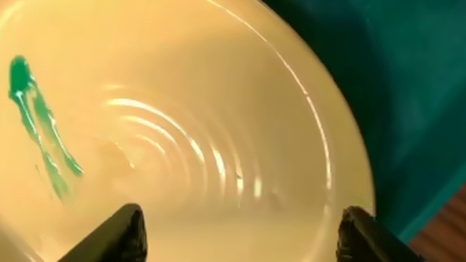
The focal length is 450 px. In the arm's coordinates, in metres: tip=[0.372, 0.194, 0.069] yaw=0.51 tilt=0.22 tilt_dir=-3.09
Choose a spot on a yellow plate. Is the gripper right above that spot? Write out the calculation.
Yellow plate: at (148, 96)
Where the gripper would land: (279, 101)
Offset right in the picture ~ -0.050 m
Offset up in the picture ~ -0.003 m
Picture right, in the arm's axes = (cos(yaw), sin(yaw)) = (cos(0.51), sin(0.51)) = (0.873, 0.488)
Picture up, in the arm's axes = (-sin(yaw), cos(yaw)) = (-0.488, 0.873)
Move = offset right * picture right + offset up * picture up = -0.050 * (0.873, 0.488) + (-0.003) * (-0.488, 0.873) = (-0.042, -0.027) m
New position = tip + move = (0.372, 0.194) + (-0.042, -0.027) = (0.330, 0.167) m
Length of the move = sqrt((-0.042)**2 + (-0.027)**2) = 0.050 m
Lined up (within 0.02 m)? 0.050 >= 0.02, so no
